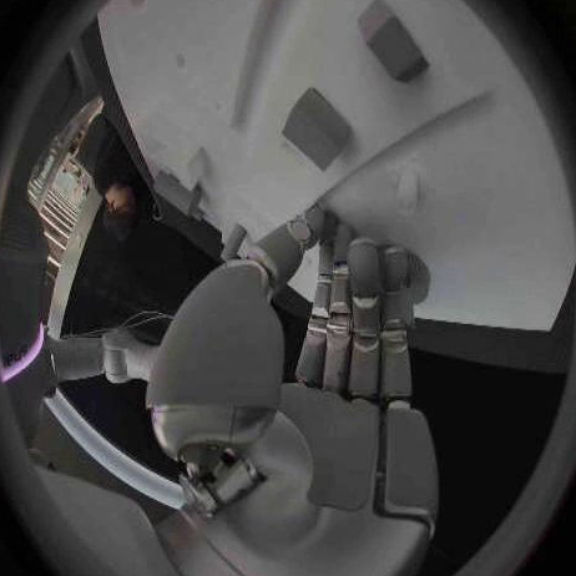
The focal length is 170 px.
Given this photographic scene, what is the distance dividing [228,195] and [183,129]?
0.07 metres

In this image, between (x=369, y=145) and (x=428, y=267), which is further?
(x=428, y=267)

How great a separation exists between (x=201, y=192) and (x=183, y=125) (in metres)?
0.10

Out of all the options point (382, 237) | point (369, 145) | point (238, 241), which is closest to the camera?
point (369, 145)

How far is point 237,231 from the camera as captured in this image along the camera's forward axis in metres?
0.18

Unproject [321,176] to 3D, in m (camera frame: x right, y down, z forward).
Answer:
(0.018, -0.049, 0.084)

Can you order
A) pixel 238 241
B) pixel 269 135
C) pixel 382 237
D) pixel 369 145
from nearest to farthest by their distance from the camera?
pixel 369 145 → pixel 269 135 → pixel 382 237 → pixel 238 241

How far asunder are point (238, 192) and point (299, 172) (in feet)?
0.27

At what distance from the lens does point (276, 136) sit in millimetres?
76

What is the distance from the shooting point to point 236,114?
2.92 inches

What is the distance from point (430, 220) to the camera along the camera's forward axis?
0.07 m

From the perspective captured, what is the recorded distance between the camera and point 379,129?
0.159 feet

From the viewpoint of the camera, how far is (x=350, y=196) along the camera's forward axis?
9.4 centimetres

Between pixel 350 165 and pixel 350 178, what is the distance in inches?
0.63

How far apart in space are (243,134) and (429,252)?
136 mm

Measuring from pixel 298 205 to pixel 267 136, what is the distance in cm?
4.8

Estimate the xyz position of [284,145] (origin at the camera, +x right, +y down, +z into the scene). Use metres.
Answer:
(-0.002, -0.061, 0.078)

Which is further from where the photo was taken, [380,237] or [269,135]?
[380,237]

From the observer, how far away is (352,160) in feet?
0.22

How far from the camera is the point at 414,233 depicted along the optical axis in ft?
0.28

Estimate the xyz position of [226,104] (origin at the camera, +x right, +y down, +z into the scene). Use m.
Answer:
(-0.034, -0.081, 0.069)

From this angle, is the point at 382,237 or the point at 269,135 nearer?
the point at 269,135

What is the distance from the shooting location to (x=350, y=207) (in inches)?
3.98
